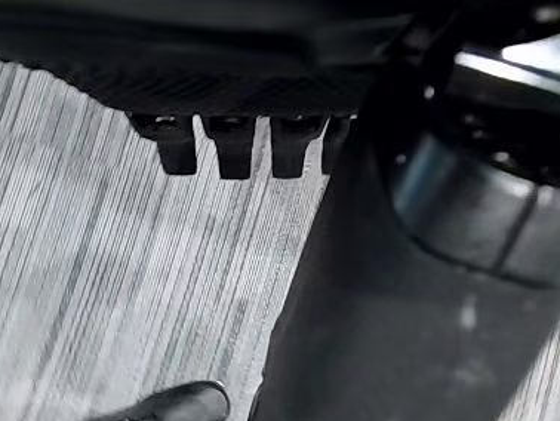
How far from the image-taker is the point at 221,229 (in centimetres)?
60.0

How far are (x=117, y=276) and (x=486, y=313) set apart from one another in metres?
0.572

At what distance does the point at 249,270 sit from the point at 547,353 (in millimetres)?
454

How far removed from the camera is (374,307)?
6.1 centimetres

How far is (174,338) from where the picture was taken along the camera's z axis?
57.8 centimetres

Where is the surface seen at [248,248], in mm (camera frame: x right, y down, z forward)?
(-42, 50, 603)

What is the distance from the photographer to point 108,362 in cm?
56.3

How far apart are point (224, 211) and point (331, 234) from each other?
543mm

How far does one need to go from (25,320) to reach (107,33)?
603 millimetres

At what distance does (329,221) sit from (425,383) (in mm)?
27

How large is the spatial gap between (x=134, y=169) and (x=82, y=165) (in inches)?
2.55

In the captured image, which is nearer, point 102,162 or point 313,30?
point 313,30

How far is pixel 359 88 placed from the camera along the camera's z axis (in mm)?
72

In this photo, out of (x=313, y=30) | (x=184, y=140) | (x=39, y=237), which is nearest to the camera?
(x=313, y=30)

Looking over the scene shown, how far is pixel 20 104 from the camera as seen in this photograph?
0.575m

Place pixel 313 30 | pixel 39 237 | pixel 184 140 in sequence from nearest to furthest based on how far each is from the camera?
pixel 313 30 < pixel 184 140 < pixel 39 237

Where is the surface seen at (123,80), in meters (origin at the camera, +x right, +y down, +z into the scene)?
(-0.024, -0.020, 0.071)

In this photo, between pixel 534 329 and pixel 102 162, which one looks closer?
pixel 534 329

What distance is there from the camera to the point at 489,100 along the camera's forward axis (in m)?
0.056

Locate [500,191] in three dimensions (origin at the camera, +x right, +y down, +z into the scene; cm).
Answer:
(2.5, -0.2, 5.1)

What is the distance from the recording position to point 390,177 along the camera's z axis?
2.25 inches

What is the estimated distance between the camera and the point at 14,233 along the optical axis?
22.09 inches
